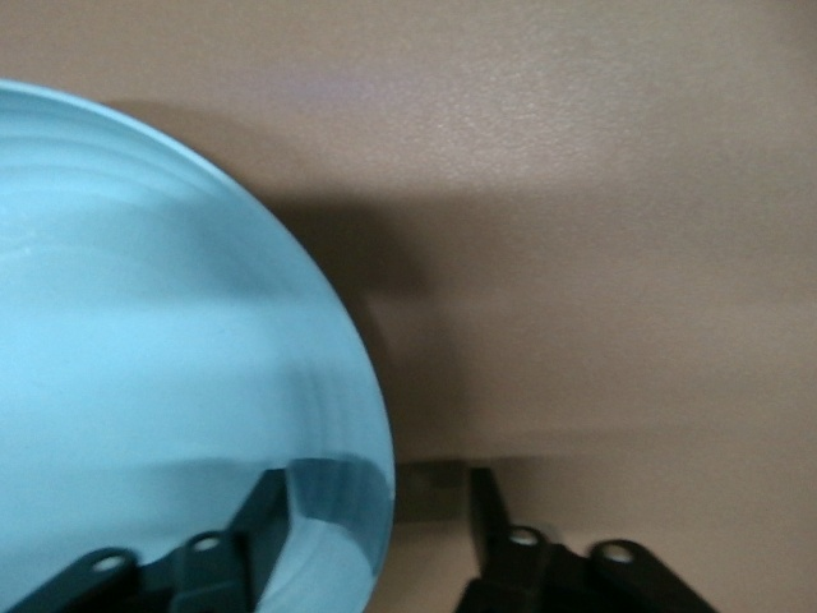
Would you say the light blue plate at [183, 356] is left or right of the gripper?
left

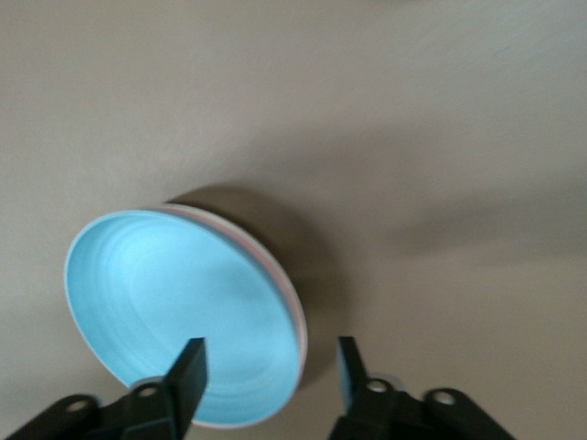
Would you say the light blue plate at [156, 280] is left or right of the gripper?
left

